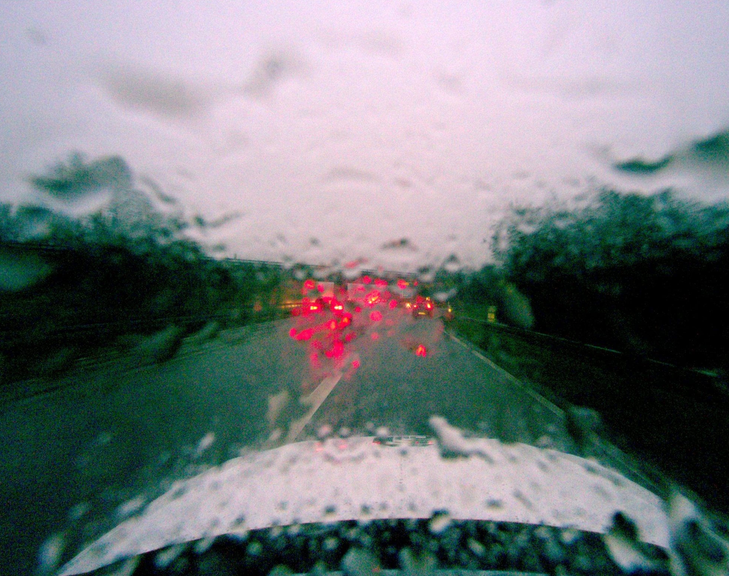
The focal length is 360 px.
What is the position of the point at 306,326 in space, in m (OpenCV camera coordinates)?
(-2.68, 1.83, 17.67)

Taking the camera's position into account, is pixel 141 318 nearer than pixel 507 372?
No

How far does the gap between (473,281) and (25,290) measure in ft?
154

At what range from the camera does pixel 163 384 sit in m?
6.89

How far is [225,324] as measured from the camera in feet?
67.5

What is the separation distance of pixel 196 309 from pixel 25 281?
35.2m

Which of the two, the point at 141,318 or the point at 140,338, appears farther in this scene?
the point at 141,318

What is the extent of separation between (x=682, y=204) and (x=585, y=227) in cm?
1624

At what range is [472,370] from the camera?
737 cm

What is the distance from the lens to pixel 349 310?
17.8 meters

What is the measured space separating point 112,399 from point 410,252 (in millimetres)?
70352

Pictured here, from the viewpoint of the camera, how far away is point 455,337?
13976mm

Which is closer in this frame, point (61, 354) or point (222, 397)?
point (222, 397)

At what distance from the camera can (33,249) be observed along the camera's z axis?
47682 mm

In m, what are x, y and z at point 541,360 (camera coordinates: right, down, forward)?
(4.19, 1.69, 8.09)

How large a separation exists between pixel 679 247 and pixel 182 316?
20.4m

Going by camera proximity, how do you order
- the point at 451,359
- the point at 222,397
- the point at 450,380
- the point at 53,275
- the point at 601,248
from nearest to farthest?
the point at 222,397 → the point at 450,380 → the point at 451,359 → the point at 601,248 → the point at 53,275

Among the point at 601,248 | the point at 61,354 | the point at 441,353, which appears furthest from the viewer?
the point at 601,248

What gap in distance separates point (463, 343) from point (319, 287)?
26.2ft

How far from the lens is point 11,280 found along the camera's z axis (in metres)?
40.8

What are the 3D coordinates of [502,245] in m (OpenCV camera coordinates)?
(12.95, -3.92, 32.65)

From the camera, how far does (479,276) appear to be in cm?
1251

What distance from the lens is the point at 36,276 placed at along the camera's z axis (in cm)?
4301
